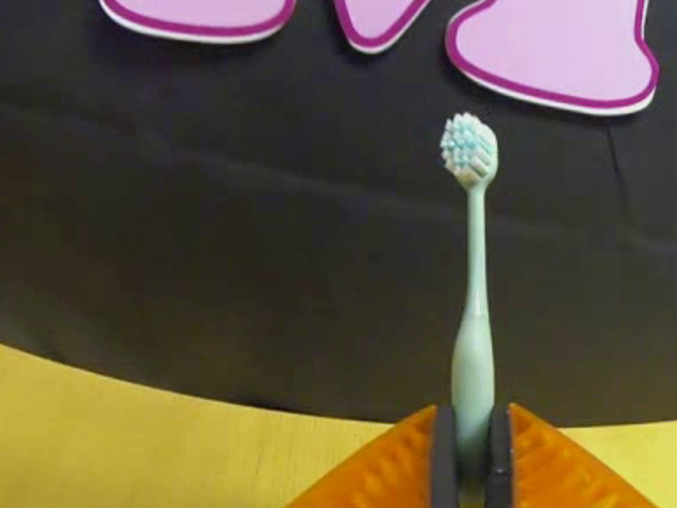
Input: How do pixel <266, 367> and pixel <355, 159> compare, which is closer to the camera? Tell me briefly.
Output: Looks like pixel <355, 159>.
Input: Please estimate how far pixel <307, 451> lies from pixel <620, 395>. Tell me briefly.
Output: approx 0.275 m
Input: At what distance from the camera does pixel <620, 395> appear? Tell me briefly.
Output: Approximately 0.444 m.
